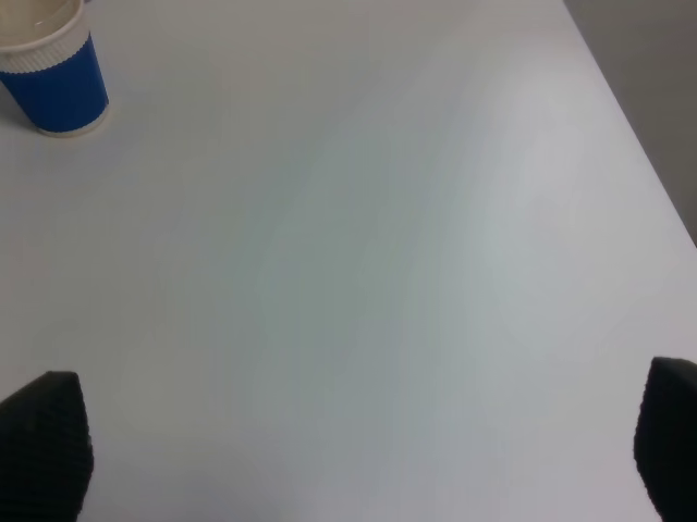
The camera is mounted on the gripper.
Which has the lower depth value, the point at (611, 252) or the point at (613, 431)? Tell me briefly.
The closer one is the point at (613, 431).

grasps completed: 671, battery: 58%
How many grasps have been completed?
671 grasps have been completed.

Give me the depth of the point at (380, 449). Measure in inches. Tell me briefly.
It's about 12.9 inches away.

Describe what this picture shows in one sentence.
A mostly empty white surface is seen from above, with a blue and white cup partly in view at the top left and two black gripper fingers at the lower edges.

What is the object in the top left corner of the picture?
A blue and white cup.

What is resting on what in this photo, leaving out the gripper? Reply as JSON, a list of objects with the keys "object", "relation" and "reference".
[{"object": "cup", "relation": "on", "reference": "table"}]

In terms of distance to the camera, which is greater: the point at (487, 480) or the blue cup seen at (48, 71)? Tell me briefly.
The blue cup seen at (48, 71) is further.

